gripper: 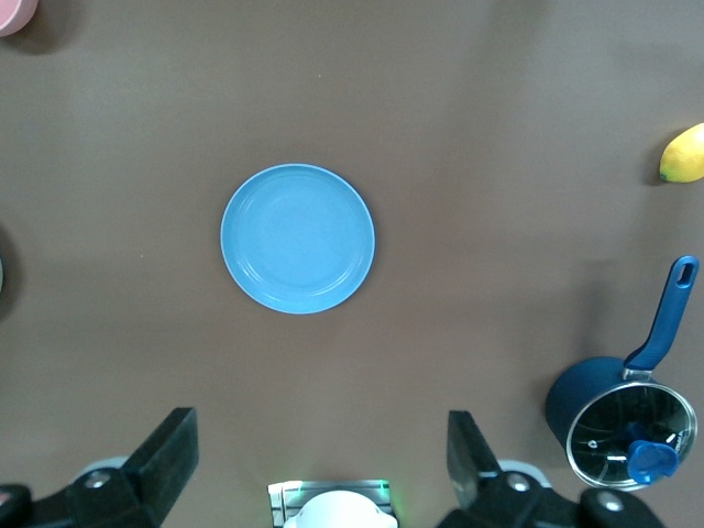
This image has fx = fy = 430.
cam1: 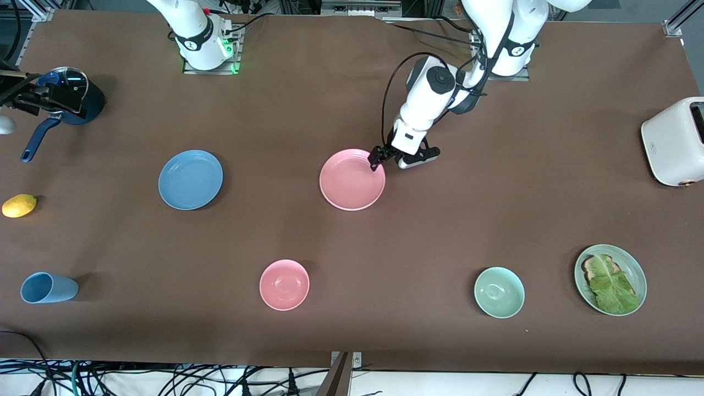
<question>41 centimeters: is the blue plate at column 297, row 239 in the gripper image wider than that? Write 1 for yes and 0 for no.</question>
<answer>0</answer>
